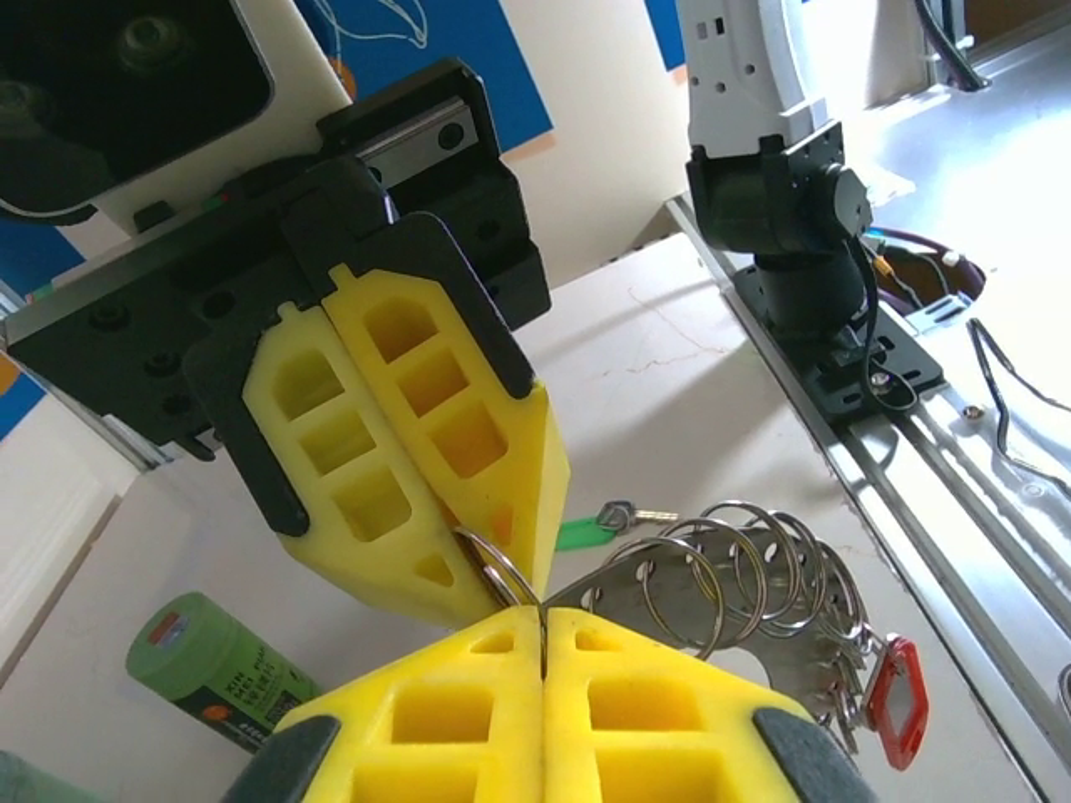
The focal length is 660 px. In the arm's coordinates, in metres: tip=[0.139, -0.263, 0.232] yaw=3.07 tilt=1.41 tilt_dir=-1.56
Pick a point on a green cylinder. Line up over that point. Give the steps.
Green cylinder: at (194, 653)
Where the gripper would land: below the picture
Offset right in the picture ≈ -0.254 m
Offset up in the picture ≈ 0.136 m
Picture right, in the arm's axes = (cos(yaw), sin(yaw)) = (cos(3.07), sin(3.07)) = (-0.997, 0.072)
Picture up, in the arm's axes = (-sin(yaw), cos(yaw)) = (-0.072, -0.997)
Move = offset right × picture right + offset up × picture up = -0.254 × (-0.997, 0.072) + 0.136 × (-0.072, -0.997) = (0.243, -0.154) m
New position = tip + move = (0.139, -0.263) + (0.243, -0.154) = (0.382, -0.417) m
Length of the move = √(0.243² + (-0.154)²) = 0.288 m
Already lined up (within 0.02 m)? 0.288 ≥ 0.02, so no
